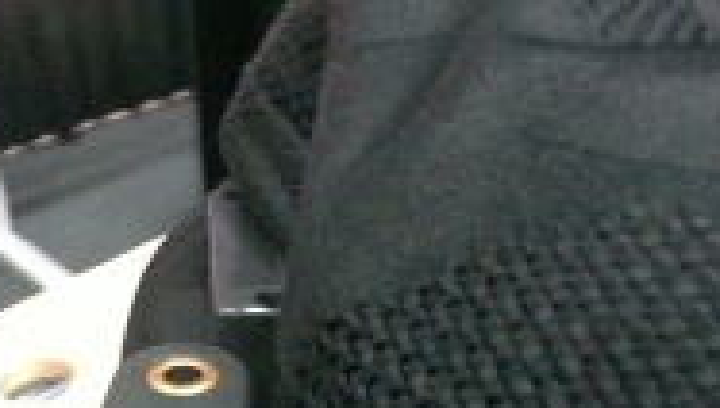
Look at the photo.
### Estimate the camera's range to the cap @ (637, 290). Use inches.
2.6in.

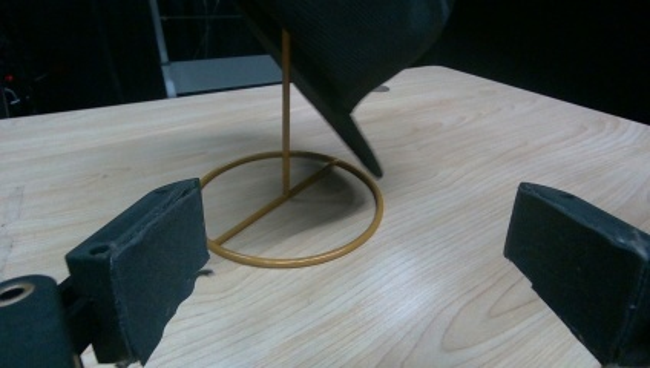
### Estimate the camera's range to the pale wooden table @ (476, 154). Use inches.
14.5in.

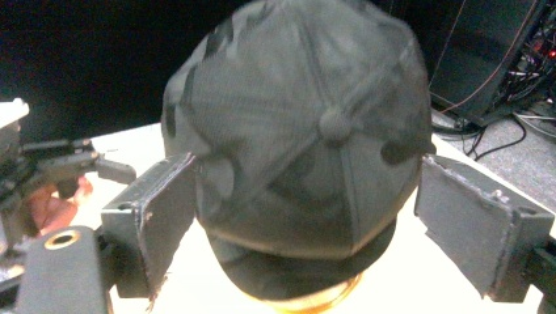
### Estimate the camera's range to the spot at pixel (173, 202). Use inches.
3.2in.

